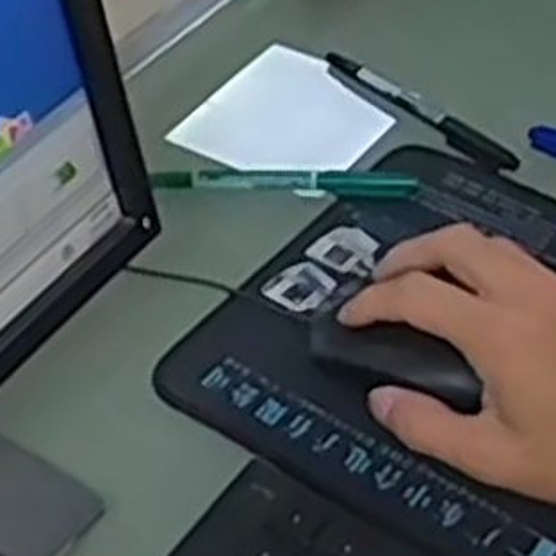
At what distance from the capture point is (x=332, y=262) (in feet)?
2.025

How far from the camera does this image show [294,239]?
628 mm

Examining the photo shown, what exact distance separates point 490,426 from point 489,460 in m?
0.014

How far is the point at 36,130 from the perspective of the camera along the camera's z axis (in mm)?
457

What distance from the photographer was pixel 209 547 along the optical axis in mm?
481

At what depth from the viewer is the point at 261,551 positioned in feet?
1.564

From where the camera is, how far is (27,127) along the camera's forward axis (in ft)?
1.482

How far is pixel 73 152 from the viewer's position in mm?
478

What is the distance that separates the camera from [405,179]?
648mm

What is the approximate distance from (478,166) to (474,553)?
0.774 ft

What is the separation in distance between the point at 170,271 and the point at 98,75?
163mm

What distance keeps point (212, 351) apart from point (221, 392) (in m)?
0.025

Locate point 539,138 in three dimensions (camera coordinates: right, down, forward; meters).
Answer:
(0.139, -0.074, 0.674)

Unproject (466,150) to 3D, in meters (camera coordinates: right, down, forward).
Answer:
(0.099, -0.067, 0.672)

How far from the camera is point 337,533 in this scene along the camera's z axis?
1.579ft

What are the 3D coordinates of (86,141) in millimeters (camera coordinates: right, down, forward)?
(-71, -51, 481)

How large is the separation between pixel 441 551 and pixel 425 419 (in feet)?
0.176
